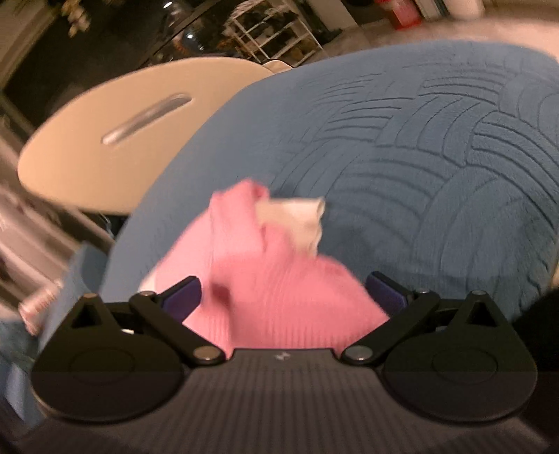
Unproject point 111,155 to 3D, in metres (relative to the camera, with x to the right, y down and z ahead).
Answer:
(-0.787, -0.331, 0.935)

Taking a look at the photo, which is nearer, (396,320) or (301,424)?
(301,424)

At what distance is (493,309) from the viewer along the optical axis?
0.068 meters

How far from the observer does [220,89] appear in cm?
104.6

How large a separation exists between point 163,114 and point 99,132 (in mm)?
311

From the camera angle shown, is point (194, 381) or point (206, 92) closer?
point (194, 381)

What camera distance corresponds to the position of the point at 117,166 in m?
0.969

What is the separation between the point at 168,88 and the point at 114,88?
0.257 m

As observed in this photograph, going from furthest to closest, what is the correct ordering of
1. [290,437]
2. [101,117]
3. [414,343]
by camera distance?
1. [101,117]
2. [414,343]
3. [290,437]

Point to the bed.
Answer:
(437, 168)

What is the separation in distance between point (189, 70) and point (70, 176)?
0.732m

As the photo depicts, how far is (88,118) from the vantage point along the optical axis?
32.14 inches

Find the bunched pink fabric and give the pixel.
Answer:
(280, 279)

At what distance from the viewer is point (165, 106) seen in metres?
0.969

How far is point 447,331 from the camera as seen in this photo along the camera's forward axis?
6.0 centimetres

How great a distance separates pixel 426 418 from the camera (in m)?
0.036

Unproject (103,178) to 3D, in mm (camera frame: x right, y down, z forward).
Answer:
(-838, -232, 957)

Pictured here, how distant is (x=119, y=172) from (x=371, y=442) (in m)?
1.264

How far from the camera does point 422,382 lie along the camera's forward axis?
4.5 centimetres
